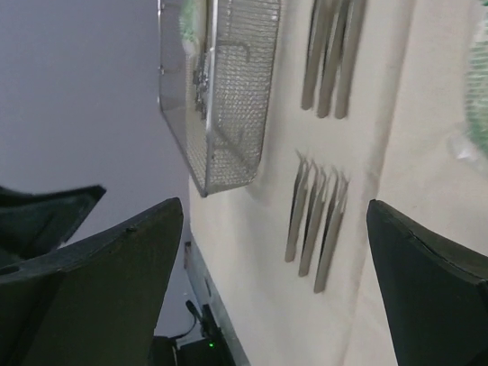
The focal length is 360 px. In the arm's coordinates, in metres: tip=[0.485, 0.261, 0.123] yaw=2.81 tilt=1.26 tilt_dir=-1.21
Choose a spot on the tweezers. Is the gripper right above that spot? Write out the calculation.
Tweezers: at (336, 210)
Going straight down, the gripper lands at: (441, 192)
Offset right in the picture: about -0.099 m
Offset up in the picture: about -0.026 m
Picture right, in the arm's axes = (cos(yaw), sin(yaw)) = (cos(2.81), sin(2.81)) = (-0.946, 0.326)
Picture up, in the arm's axes = (-sin(yaw), cos(yaw)) = (-0.326, -0.946)
Move = offset right * picture right + offset up * picture up = -0.099 * (-0.946, 0.326) + (-0.026) * (-0.326, -0.946) = (0.102, -0.008) m
New position = tip + move = (0.485, 0.261) + (0.102, -0.008) = (0.587, 0.253) m
Length of the move = sqrt(0.102^2 + (-0.008)^2) = 0.102 m
Lined up (within 0.02 m)? 0.102 >= 0.02, so no
